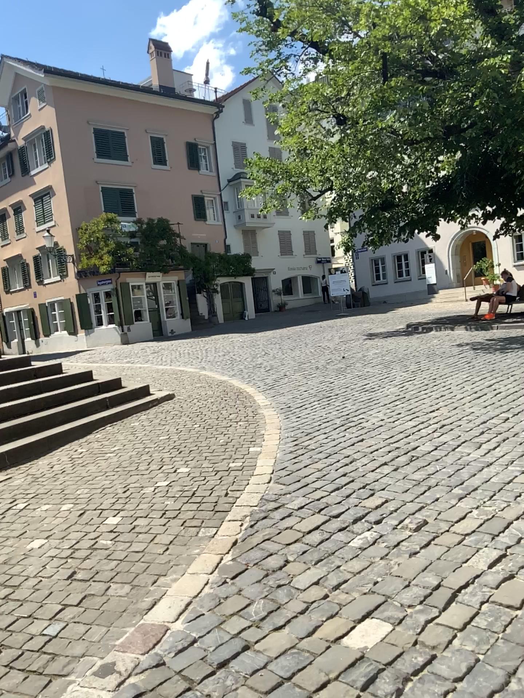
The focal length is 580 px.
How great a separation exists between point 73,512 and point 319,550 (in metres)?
1.84

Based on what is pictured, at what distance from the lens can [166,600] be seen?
106 inches

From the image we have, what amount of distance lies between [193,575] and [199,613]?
353 mm

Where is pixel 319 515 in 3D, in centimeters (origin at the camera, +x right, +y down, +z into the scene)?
(33, 100, 346)

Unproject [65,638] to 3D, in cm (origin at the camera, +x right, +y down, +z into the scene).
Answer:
(-84, 123, 246)

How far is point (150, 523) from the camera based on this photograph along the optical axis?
12.0 ft

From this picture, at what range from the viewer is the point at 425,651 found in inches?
82.3

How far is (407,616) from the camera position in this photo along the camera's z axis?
232cm

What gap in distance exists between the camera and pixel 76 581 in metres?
2.95

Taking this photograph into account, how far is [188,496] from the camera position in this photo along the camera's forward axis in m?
4.03

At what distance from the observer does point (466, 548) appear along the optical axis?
2.81 m

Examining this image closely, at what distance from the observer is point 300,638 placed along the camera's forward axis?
228cm

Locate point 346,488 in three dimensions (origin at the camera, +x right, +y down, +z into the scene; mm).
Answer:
(547, 925, 3811)

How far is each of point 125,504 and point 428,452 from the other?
218cm

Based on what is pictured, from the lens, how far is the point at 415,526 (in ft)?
10.3
